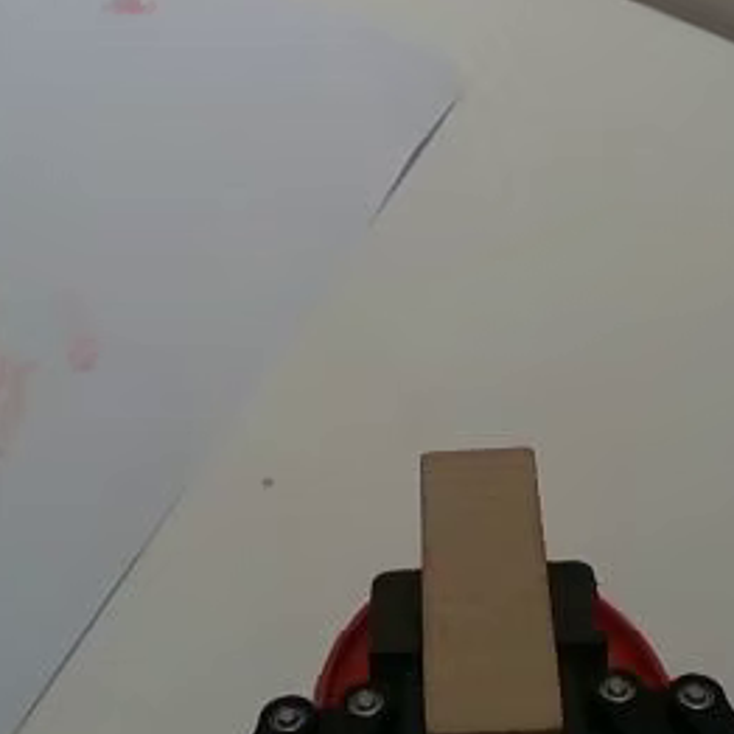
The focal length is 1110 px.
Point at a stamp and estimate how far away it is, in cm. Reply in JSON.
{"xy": [486, 612], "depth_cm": 15.1}
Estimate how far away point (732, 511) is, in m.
0.239
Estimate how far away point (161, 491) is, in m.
0.216
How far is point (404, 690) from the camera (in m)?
0.149
